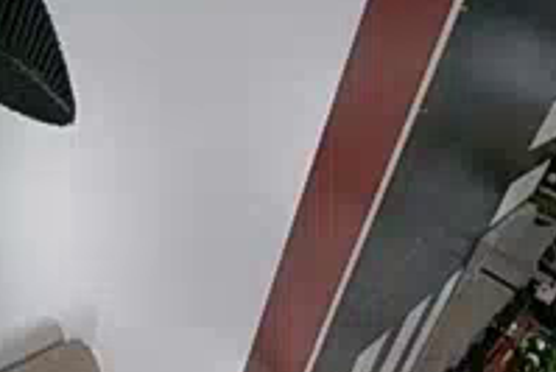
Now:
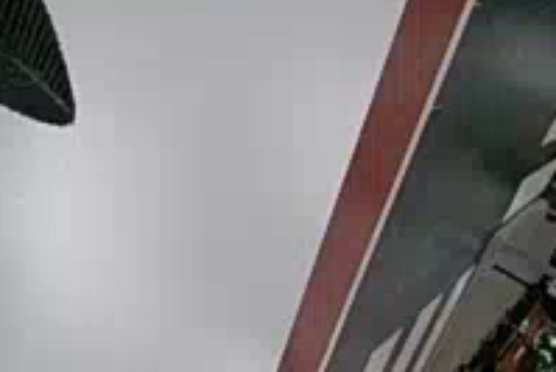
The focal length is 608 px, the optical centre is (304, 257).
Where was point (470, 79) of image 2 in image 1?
[457, 83]
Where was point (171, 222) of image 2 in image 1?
[123, 215]
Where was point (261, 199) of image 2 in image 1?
[219, 195]
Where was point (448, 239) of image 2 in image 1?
[435, 242]
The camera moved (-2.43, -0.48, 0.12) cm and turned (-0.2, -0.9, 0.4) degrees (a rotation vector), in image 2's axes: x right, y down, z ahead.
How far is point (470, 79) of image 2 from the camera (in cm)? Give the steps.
In image 1: (457, 83)
Lens distortion: small
Without the rotation = (457, 83) rotated by (0.2, 0.9, -0.4) degrees = (466, 79)
Parallax in x = 466 − 470 = -4 px, too small to triangulate
Estimated depth ≈ 334.3 cm
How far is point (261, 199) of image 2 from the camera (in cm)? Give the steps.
In image 1: (219, 195)
Lens distortion: small
Without the rotation = (219, 195) rotated by (0.2, 0.9, -0.4) degrees = (228, 194)
Parallax in x = 228 − 261 = -33 px
Pixels from centre = 228 − 304 = -76 px
Depth = (focal length × move right − pixels from centre × move ahead) / parallax = (608 × (-2.43) − (-76) × 0.12) / (-33) = (-1477.44 − (-9.12)) / (-33) = -1468.32 / (-33) = 44.5 cm
